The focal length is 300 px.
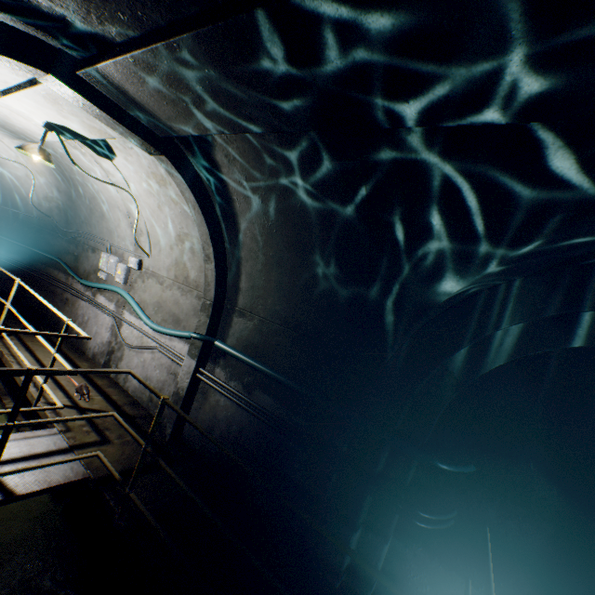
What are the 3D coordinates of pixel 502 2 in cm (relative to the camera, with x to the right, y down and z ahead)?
(70, -101, 102)

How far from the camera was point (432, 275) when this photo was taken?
2.65 m

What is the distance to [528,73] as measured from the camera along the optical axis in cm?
121

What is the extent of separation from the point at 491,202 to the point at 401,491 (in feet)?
9.37

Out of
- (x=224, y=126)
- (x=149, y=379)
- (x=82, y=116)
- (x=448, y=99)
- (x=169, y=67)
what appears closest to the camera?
(x=448, y=99)

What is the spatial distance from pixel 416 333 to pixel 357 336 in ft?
2.06

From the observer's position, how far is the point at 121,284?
6.34m

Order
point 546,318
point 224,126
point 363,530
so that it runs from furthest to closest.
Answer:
point 363,530
point 546,318
point 224,126

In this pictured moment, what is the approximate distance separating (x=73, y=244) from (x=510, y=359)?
361 inches

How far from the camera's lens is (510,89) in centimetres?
131

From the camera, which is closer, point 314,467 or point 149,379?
point 314,467

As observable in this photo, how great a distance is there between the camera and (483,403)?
3111 mm

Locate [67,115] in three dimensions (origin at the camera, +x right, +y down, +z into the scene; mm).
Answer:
(-2742, -2166, 3545)

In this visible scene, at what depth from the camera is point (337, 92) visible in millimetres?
1677

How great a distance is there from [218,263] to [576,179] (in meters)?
3.79

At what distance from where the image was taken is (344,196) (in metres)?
2.68

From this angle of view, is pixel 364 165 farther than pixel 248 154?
No

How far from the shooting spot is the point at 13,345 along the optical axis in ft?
16.8

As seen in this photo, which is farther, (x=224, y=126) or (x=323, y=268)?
(x=323, y=268)

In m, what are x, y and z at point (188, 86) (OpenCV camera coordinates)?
(-0.78, -1.51, 2.13)

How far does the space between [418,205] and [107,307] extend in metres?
6.49

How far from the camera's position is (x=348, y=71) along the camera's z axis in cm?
151

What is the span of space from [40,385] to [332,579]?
4.96m
